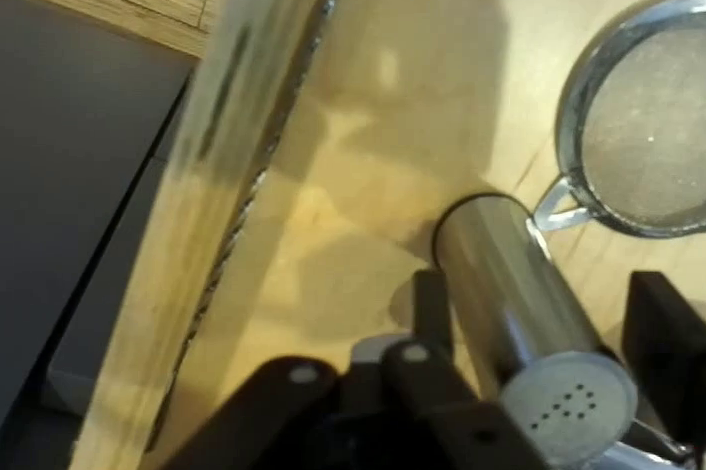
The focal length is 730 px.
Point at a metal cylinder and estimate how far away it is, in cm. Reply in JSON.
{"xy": [546, 366], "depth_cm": 15.5}
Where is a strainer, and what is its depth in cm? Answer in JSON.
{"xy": [689, 96], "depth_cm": 21.0}
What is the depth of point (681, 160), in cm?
21.9
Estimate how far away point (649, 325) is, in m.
0.15
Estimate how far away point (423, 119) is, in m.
0.21
